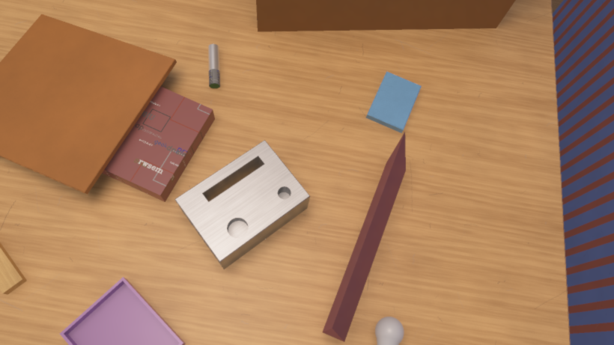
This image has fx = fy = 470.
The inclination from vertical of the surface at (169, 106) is 90 deg.
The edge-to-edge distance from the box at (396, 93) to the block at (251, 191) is 9.9 centimetres.
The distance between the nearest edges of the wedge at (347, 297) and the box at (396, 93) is 3.4 centimetres.
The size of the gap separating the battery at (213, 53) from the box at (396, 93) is 14.0 centimetres.
